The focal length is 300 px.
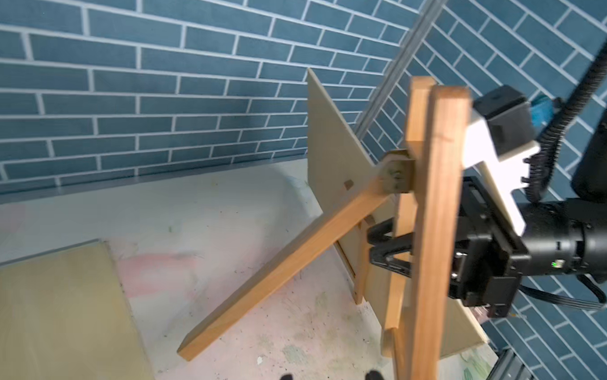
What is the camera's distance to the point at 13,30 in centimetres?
40.1

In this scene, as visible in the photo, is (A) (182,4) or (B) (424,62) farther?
(B) (424,62)

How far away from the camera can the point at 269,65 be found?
0.645m

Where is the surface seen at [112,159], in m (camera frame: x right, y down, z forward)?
(-0.356, -0.053, 0.607)

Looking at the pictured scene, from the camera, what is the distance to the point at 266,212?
71.0cm

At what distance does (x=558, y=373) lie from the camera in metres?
0.667

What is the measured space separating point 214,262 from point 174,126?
264mm

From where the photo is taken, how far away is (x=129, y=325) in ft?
1.536

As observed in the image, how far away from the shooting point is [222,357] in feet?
1.599

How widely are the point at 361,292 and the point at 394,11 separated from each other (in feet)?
2.047

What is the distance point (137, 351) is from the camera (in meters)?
0.450

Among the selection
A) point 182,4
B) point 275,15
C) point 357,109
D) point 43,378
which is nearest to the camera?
point 43,378

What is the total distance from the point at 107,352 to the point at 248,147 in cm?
49.3

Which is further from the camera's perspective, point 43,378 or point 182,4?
point 182,4

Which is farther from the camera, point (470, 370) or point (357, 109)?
point (357, 109)

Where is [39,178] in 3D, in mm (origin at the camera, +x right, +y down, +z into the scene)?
(-448, -17, 559)

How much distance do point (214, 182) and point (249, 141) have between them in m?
0.139

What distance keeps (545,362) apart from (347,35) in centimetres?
89.7

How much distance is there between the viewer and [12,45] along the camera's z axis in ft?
1.348

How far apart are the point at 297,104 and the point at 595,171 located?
0.653 metres

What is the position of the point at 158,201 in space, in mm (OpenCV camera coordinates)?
(-285, 23, 626)

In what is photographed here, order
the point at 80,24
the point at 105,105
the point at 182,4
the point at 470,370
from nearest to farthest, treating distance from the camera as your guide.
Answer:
1. the point at 80,24
2. the point at 182,4
3. the point at 105,105
4. the point at 470,370

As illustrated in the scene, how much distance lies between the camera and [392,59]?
861 mm
